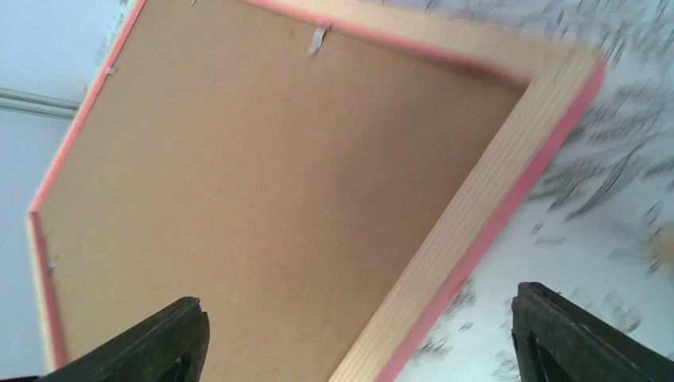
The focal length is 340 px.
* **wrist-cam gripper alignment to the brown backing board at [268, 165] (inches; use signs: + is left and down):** 1.8, 0.0
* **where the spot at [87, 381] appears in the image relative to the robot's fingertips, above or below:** below
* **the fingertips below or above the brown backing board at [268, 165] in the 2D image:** below
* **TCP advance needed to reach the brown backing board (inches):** 4.6
